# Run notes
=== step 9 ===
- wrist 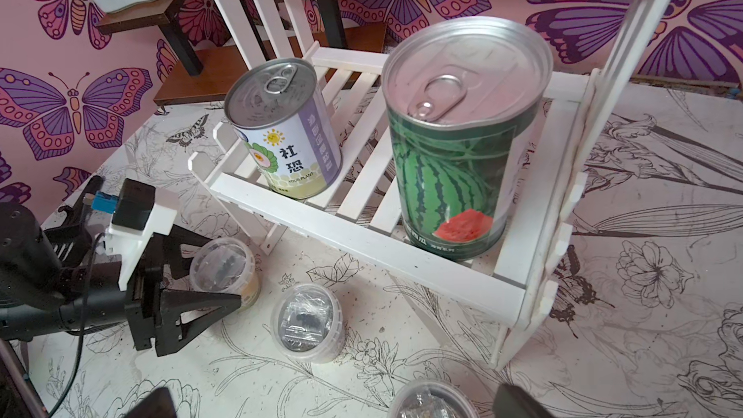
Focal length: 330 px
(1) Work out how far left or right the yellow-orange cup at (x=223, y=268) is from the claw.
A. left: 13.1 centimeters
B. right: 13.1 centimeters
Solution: A. left: 13.1 centimeters
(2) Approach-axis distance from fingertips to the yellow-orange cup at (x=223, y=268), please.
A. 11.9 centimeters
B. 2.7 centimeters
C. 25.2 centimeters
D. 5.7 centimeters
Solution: C. 25.2 centimeters
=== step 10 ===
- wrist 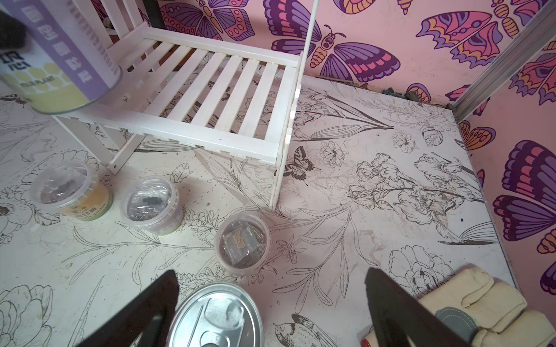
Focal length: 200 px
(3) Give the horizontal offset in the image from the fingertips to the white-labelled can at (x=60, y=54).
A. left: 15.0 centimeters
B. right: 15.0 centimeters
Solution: A. left: 15.0 centimeters
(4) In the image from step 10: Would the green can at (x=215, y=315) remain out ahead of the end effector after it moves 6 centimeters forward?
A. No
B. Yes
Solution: A. No
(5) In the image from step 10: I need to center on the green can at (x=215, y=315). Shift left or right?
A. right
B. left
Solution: B. left
